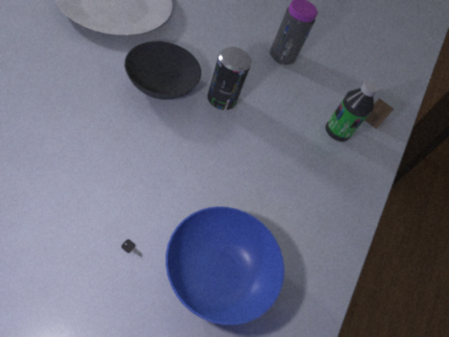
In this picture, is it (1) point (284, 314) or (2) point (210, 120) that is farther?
(2) point (210, 120)

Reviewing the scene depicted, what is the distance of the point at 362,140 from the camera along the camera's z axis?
90.5cm

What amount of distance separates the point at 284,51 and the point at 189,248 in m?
0.541

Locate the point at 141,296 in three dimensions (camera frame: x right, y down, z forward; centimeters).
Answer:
(-12.6, 19.5, 60.8)

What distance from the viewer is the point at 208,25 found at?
1000mm

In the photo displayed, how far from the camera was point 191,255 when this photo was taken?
654 millimetres

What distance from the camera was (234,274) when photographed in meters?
0.657

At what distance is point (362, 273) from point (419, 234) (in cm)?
40.5

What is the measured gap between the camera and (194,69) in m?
0.851

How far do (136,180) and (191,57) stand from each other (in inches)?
12.03

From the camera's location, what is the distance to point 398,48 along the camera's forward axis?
3.757 ft

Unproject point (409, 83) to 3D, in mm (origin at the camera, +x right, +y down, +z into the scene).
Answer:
(492, -225, 1064)

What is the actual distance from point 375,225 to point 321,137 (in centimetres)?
21.8

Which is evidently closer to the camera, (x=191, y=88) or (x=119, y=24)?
(x=191, y=88)

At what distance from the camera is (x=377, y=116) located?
91.6cm

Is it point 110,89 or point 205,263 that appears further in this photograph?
point 110,89

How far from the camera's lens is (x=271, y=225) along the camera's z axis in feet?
2.389
